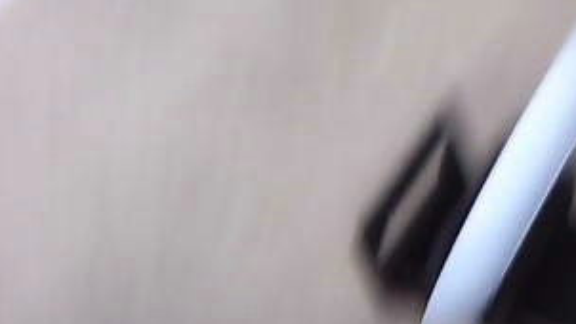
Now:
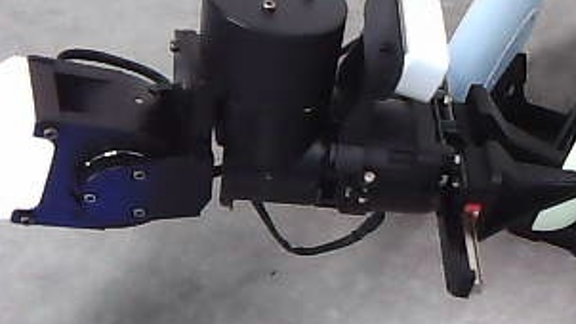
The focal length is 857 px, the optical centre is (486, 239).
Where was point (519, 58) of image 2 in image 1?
[566, 181]
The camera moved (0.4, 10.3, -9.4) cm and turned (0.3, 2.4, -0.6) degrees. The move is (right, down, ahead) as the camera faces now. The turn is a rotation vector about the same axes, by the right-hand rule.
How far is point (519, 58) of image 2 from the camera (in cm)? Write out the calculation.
In image 1: (566, 181)
Lens distortion: small
Corrected for the turn = (566, 181) rotated by (-0.3, -2.4, 0.6) degrees = (530, 186)
Disparity in y = 186 − 58 = 128 px
Pixels from centre = 186 − 239 = -53 px
Depth = (focal length × move down − pixels from centre × move ahead) ÷ disparity = (857 × 10.3 − (-53) × (-9.4)) ÷ 128 = (8827.1 − 498.2) ÷ 128 = 8328.9 ÷ 128 = 65.1 cm
